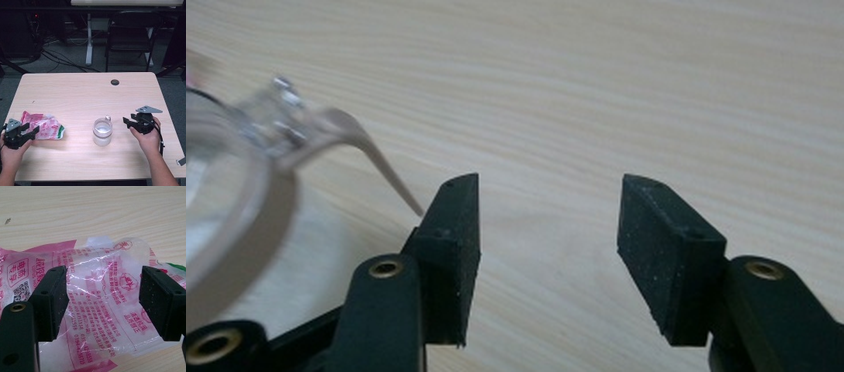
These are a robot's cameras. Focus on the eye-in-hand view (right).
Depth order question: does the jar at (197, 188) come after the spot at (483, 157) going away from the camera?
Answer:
No
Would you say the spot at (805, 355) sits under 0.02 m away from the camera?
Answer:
No
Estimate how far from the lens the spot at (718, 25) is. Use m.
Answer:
0.276 m
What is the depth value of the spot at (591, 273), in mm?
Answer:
180 mm
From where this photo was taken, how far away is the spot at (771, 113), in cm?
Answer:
22.3 cm
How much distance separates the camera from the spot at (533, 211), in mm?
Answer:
203 mm
